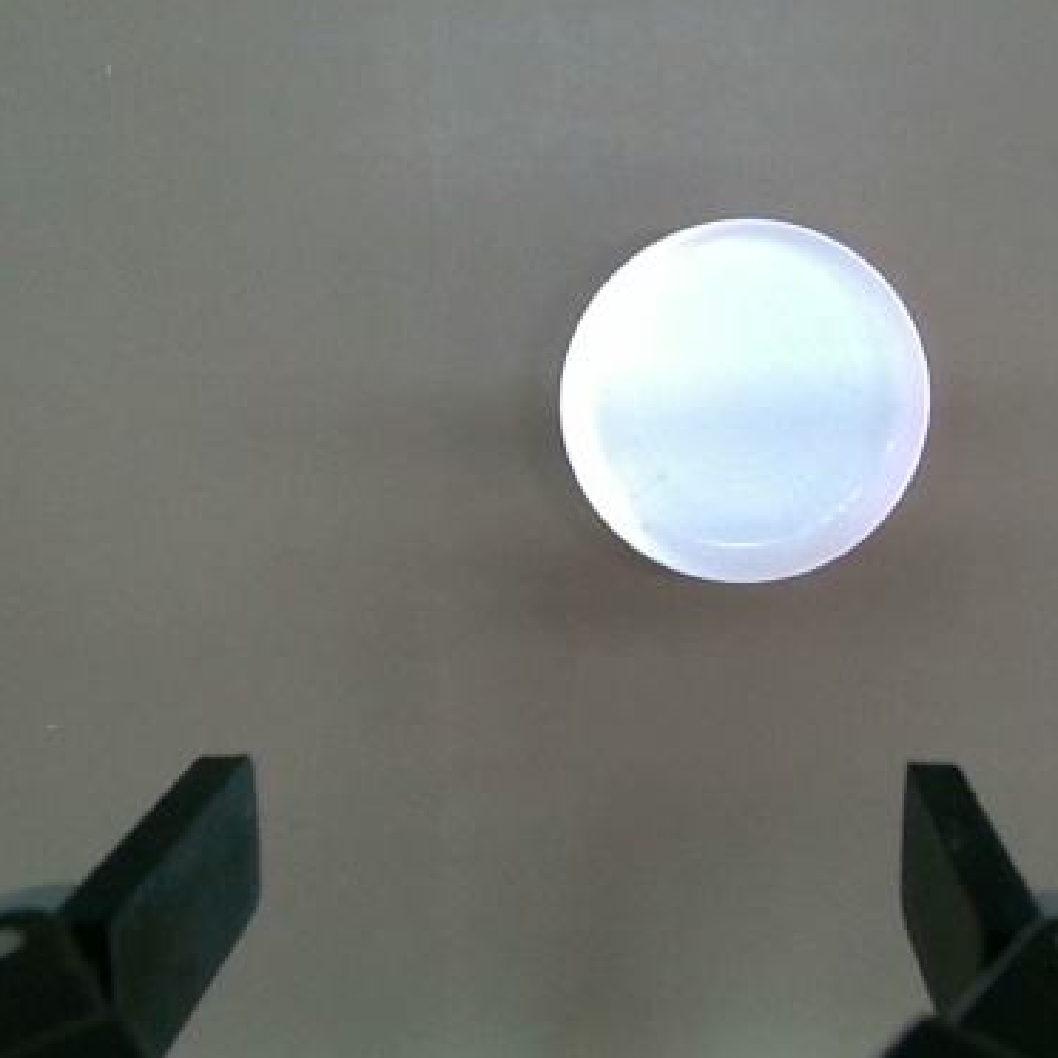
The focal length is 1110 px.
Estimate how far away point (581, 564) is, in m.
0.58
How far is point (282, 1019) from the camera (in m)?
0.62
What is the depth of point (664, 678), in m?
0.59
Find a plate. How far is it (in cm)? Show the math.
Location: (749, 368)
Opposite edges: (561, 401), (928, 401)
Size in pixels = 928 - 561 = 367 px
Actual size ≈ 18.5 cm
Distance from the camera = focal length · actual size / size in pixels = 1110 · 18.5 / 367 = 56.0 cm
